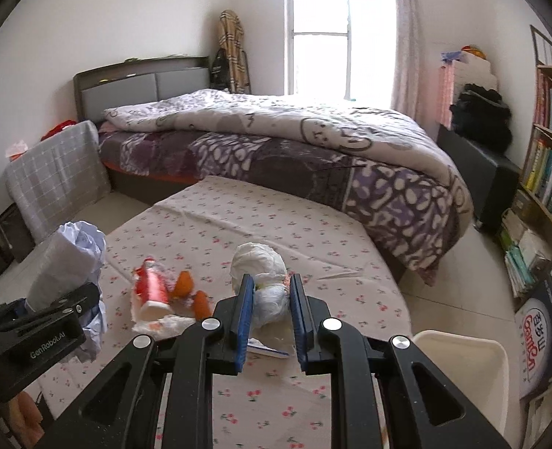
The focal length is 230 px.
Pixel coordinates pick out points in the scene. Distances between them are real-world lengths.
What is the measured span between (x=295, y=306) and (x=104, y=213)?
1298mm

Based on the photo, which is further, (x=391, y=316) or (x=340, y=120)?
(x=340, y=120)

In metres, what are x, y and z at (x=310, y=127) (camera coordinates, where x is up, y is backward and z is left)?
(0.266, -0.578, -0.096)

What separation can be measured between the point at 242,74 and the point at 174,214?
8.261 feet

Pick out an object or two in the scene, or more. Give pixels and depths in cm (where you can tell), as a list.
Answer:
- cream-coloured bin [463, 356]
- white crumpled tissue wad [260, 272]: 12.5 cm
- bed [309, 140]: 58.6 cm
- red-and-white wrapper [152, 290]: 26.8 cm
- bookshelf [547, 151]
- flattened tissue [163, 321]: 24.2 cm

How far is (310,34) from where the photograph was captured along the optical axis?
1850 mm

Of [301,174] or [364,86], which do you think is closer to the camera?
[301,174]

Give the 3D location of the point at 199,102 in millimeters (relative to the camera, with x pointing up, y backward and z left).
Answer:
(942, -1490, 586)

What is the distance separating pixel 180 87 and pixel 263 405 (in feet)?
7.590

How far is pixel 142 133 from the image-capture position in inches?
36.34

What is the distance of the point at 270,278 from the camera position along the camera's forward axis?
0.394 ft

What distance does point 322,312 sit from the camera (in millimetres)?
86

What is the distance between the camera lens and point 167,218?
0.459m

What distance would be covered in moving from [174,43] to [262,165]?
6.790 ft

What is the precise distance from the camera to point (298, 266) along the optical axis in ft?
1.162

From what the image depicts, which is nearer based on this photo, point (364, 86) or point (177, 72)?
point (177, 72)

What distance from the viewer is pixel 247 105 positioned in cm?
76.6

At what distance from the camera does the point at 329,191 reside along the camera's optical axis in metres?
0.515
